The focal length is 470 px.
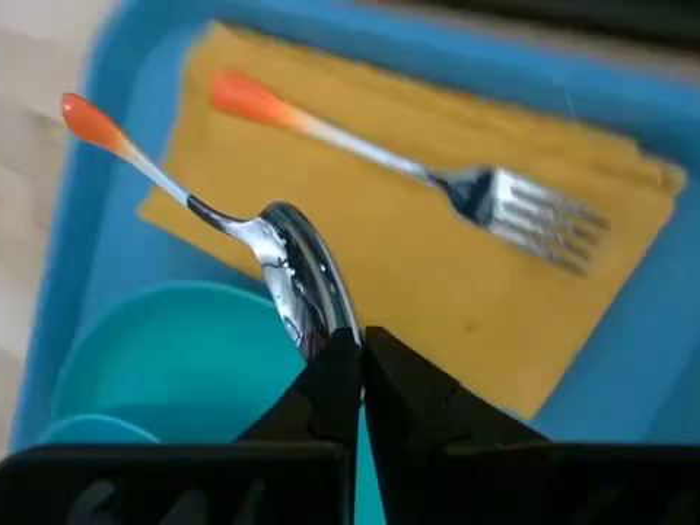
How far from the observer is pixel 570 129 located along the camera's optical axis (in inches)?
7.27

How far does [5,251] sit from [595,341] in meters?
0.392

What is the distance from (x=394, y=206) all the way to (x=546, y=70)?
7.8 cm

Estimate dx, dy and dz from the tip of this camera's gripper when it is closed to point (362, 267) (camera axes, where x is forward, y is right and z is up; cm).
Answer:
(11.5, 0.4, 1.7)

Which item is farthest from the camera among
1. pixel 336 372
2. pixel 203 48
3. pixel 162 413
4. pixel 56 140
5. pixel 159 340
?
pixel 56 140

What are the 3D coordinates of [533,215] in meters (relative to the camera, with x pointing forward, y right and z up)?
(0.191, 0.071, 0.018)

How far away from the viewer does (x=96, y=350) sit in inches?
10.46

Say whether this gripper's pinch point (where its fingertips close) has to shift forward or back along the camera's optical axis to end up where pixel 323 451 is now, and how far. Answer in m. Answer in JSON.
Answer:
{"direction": "back", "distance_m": 0.075}

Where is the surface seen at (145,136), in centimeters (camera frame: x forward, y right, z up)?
(27.4, -12.4, 7.6)

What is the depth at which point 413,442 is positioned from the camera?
6.6cm

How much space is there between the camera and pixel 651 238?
0.176 metres

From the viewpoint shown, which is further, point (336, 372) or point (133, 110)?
point (133, 110)

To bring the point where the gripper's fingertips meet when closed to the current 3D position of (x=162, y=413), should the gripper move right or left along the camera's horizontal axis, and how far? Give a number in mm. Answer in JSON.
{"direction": "left", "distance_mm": 89}

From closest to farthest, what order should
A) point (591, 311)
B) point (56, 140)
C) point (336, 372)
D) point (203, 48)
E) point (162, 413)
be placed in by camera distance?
point (336, 372) → point (591, 311) → point (162, 413) → point (203, 48) → point (56, 140)

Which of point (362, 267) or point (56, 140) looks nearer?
point (362, 267)

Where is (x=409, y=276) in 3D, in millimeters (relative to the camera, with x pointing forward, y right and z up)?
(217, 26, -6)

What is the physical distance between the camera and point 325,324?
0.115 meters

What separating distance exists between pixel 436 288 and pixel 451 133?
6.6 centimetres

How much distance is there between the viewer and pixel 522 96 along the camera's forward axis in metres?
0.190

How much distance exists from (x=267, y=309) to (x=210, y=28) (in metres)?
0.150

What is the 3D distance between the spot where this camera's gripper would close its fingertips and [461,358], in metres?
0.115

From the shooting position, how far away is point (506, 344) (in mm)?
203

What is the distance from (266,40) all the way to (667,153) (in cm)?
17.7

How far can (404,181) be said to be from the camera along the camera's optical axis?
8.37 inches

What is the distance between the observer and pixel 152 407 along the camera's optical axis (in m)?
0.218

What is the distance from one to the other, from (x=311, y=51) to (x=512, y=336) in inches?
6.18

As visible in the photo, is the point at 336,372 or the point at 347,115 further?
the point at 347,115
